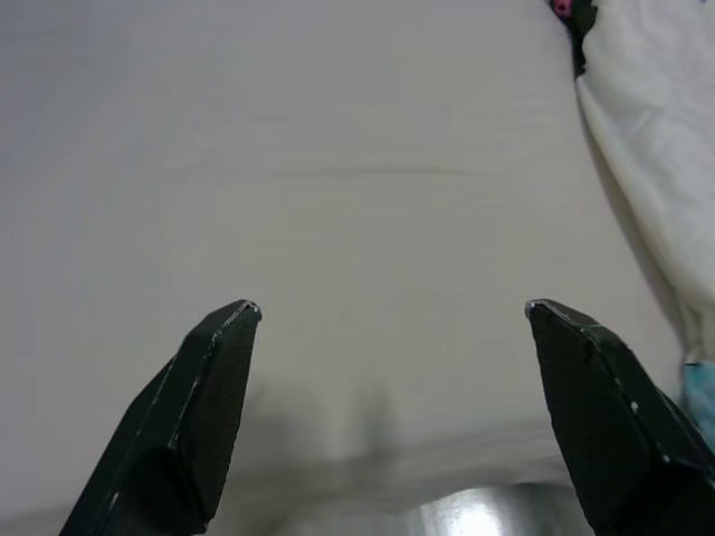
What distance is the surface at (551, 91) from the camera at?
Roughly 445 mm.

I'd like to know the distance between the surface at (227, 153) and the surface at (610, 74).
Around 371 mm.

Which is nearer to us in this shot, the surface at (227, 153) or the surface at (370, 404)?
The closer one is the surface at (370, 404).

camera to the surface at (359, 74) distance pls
It's roughly 491 mm from the lens.

